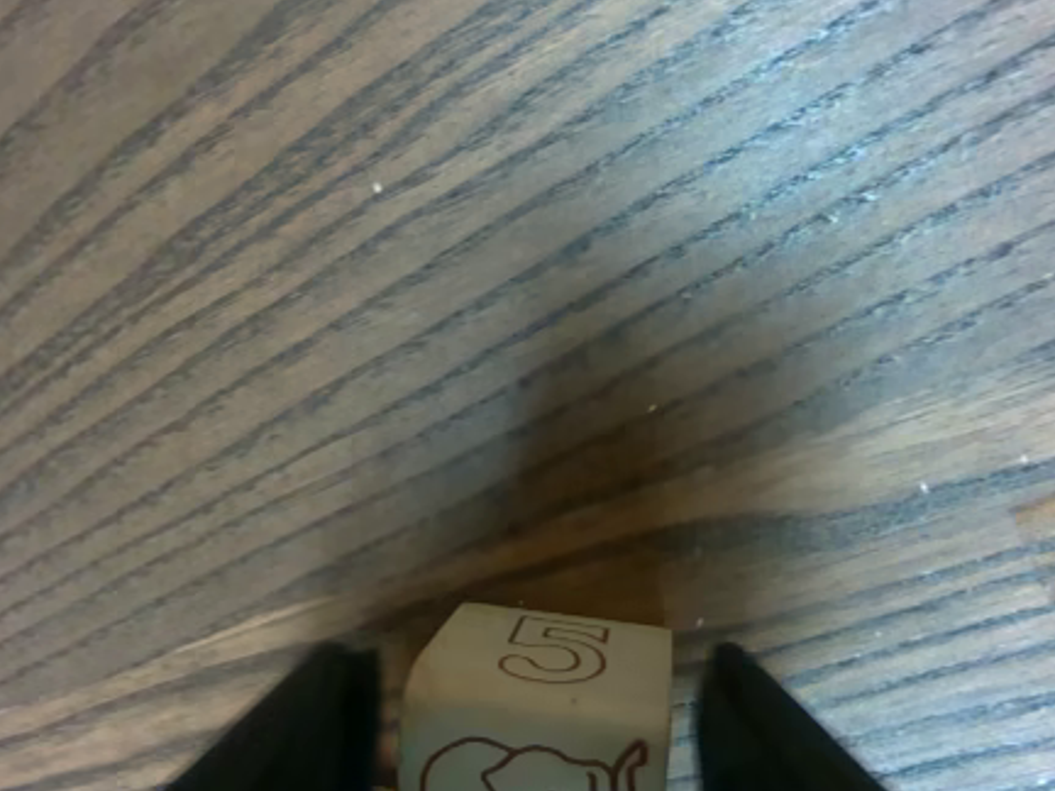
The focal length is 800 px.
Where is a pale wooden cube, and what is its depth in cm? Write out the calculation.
Location: (533, 753)
Edges: (401, 722), (667, 734)
Apparent size = √((667 − 401)² + (734 − 722)²) = 266 px
Actual size ≈ 3.0 cm
Depth = focal length × actual size ÷ apparent size = 800 × 3.0 ÷ 266 = 9.0 cm
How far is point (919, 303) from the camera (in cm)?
10.2
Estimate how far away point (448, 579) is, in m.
0.119
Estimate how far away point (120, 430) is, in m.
0.129
